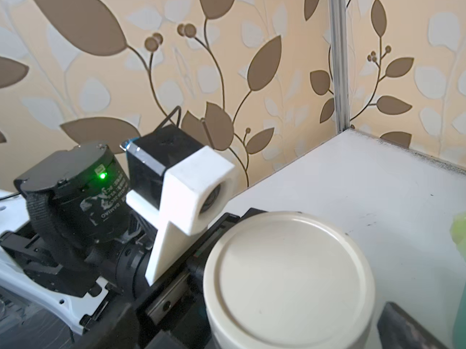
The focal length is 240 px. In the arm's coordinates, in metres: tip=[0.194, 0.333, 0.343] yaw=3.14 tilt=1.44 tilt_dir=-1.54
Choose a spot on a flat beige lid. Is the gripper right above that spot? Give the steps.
Flat beige lid: at (288, 283)
Spot straight below the gripper: (261, 329)
Error right in the picture ~ 0.013 m
Error up in the picture ~ 0.019 m
Picture right, in the arm's axes = (cos(yaw), sin(yaw)) = (cos(3.14), sin(3.14)) = (-1.000, 0.002)
Picture up, in the arm's axes = (-sin(yaw), cos(yaw)) = (-0.002, -1.000)
Move = error right * picture right + error up * picture up = 0.013 * (-1.000, 0.002) + 0.019 * (-0.002, -1.000) = (-0.013, -0.019) m
New position = tip + move = (0.194, 0.333) + (-0.013, -0.019) = (0.181, 0.314) m
Distance to move = sqrt((-0.013)**2 + (-0.019)**2) = 0.023 m
Lined up (within 0.02 m)? 0.023 >= 0.02, so no
